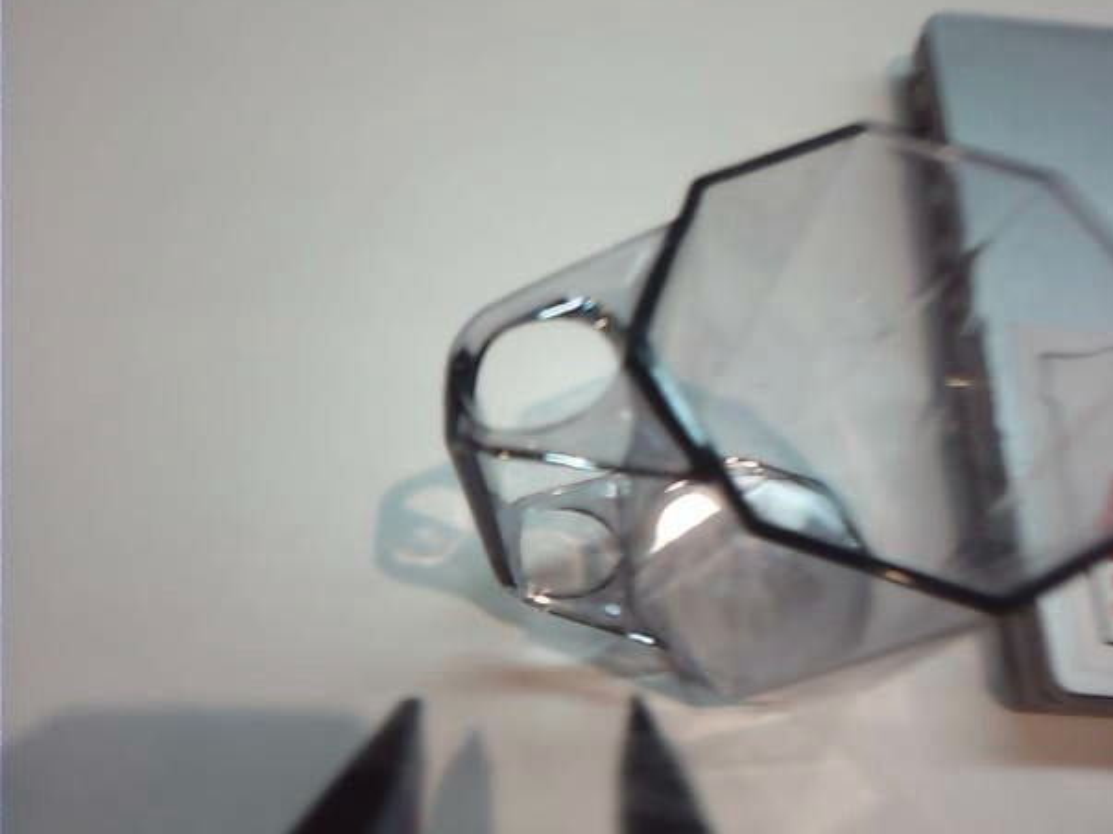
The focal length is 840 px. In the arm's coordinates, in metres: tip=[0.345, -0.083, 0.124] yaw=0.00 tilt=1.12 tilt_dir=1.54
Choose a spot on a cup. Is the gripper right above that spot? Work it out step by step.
Cup: pixel (813, 449)
Where the gripper would land: below the picture
Gap right in the picture ≈ 0.070 m
Gap up in the picture ≈ 0.094 m
Picture right, in the arm's axes = (cos(yaw), sin(yaw)) = (cos(0.00), sin(0.00)) = (1.000, 0.000)
Picture up, in the arm's axes = (-sin(yaw), cos(yaw)) = (0.000, 1.000)
Move = gap right × picture right + gap up × picture up = 0.070 × (1.000, 0.000) + 0.094 × (0.000, 1.000) = (0.070, 0.094) m
Goal = tip + move = (0.345, -0.083) + (0.070, 0.094) = (0.415, 0.011) m
Distance to move = √(0.070² + 0.094²) = 0.117 m
Lined up (within 0.02 m)? 0.117 ≥ 0.02, so no
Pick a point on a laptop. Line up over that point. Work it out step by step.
Laptop: pixel (1089, 170)
Where the gripper would land: below the picture
Gap right in the picture ≈ 0.157 m
Gap up in the picture ≈ 0.179 m
Picture right, in the arm's axes = (cos(yaw), sin(yaw)) = (cos(0.00), sin(0.00)) = (1.000, 0.000)
Picture up, in the arm's axes = (-sin(yaw), cos(yaw)) = (0.000, 1.000)
Move = gap right × picture right + gap up × picture up = 0.157 × (1.000, 0.000) + 0.179 × (0.000, 1.000) = (0.157, 0.179) m
Goal = tip + move = (0.345, -0.083) + (0.157, 0.179) = (0.502, 0.096) m
Distance to move = √(0.157² + 0.179²) = 0.238 m
Lined up to begin with (within 0.02 m)? 0.238 ≥ 0.02, so no
